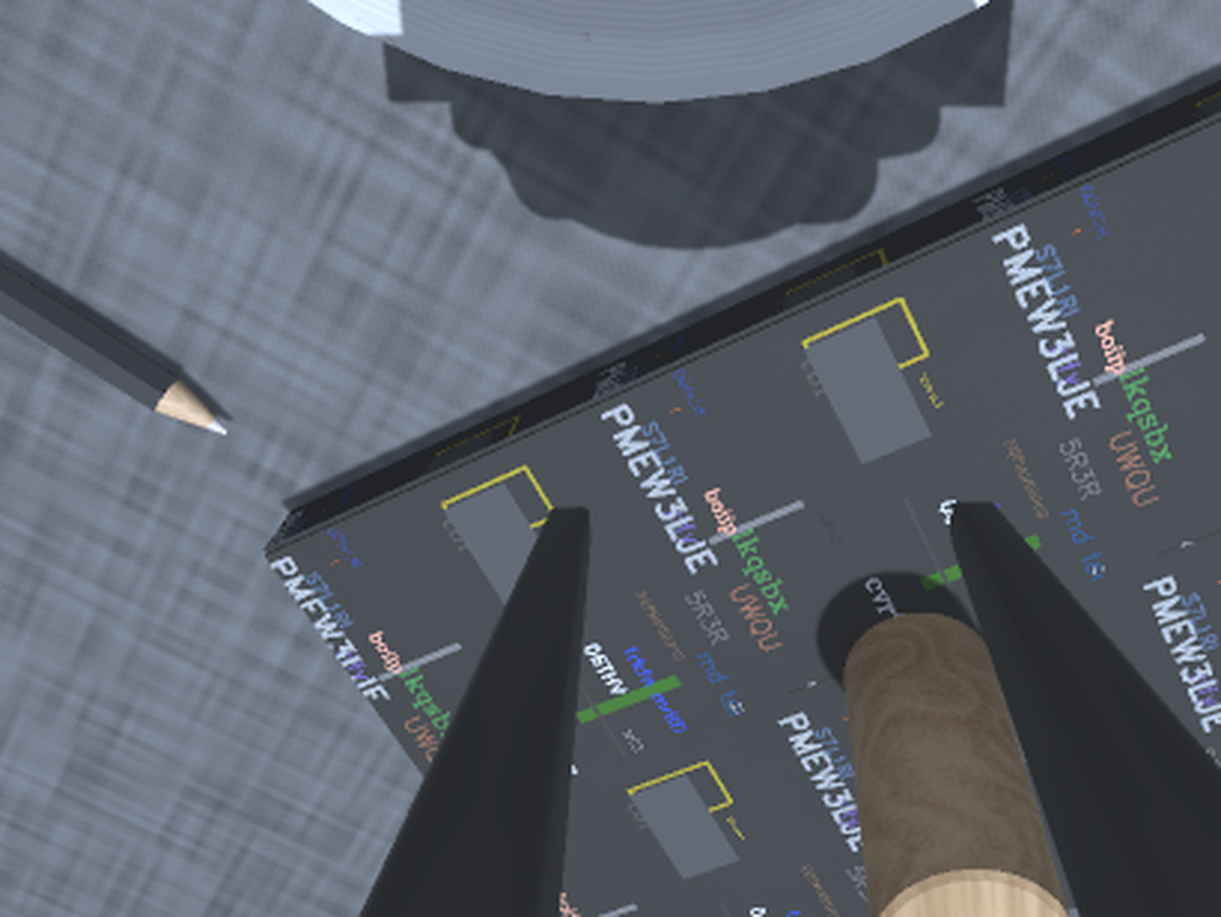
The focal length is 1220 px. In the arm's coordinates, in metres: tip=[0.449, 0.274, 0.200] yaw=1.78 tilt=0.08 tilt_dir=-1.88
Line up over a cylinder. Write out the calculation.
Cylinder: pixel (951, 826)
Spot straight below the gripper: (764, 239)
Gap right in the image ≈ 0.028 m
Gap up in the image ≈ -0.066 m
Image right, in the arm's axes = (cos(yaw), sin(yaw)) = (cos(1.78), sin(1.78)) = (-0.208, 0.978)
Image up, in the arm's axes = (-sin(yaw), cos(yaw)) = (-0.978, -0.208)
Move = gap right · image right + gap up · image up = 0.028 · (-0.208, 0.978) + (-0.066) · (-0.978, -0.208) = (0.059, 0.041) m
Target = tip + move = (0.449, 0.274) + (0.059, 0.041) = (0.508, 0.315) m
Length of the move = √(0.059² + 0.041²) = 0.072 m
Lined up to begin with (within 0.02 m)? 0.072 ≥ 0.02, so no
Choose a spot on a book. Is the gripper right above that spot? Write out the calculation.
Book: pixel (1046, 361)
Spot straight below the gripper: (764, 239)
Gap right in the image ≈ 0.048 m
Gap up in the image ≈ -0.016 m
Image right, in the arm's axes = (cos(yaw), sin(yaw)) = (cos(1.78), sin(1.78)) = (-0.208, 0.978)
Image up, in the arm's axes = (-sin(yaw), cos(yaw)) = (-0.978, -0.208)
Move = gap right · image right + gap up · image up = 0.048 · (-0.208, 0.978) + (-0.016) · (-0.978, -0.208) = (0.006, 0.050) m
Target = tip + move = (0.449, 0.274) + (0.006, 0.050) = (0.455, 0.324) m
Length of the move = √(0.006² + 0.050²) = 0.050 m
Lined up (within 0.02 m)? 0.050 ≥ 0.02, so no
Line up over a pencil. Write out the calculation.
Pencil: pixel (16, 299)
Spot straight below the gripper: (764, 239)
Gap right in the image ≈ -0.137 m
Gap up in the image ≈ -0.010 m
Image right, in the arm's axes = (cos(yaw), sin(yaw)) = (cos(1.78), sin(1.78)) = (-0.208, 0.978)
Image up, in the arm's axes = (-sin(yaw), cos(yaw)) = (-0.978, -0.208)
Move = gap right · image right + gap up · image up = -0.137 · (-0.208, 0.978) + (-0.010) · (-0.978, -0.208) = (0.038, -0.132) m
Target = tip + move = (0.449, 0.274) + (0.038, -0.132) = (0.487, 0.142) m
Length of the move = √(0.038² + (-0.132)²) = 0.137 m
Lined up to begin with (within 0.02 m)? 0.137 ≥ 0.02, so no
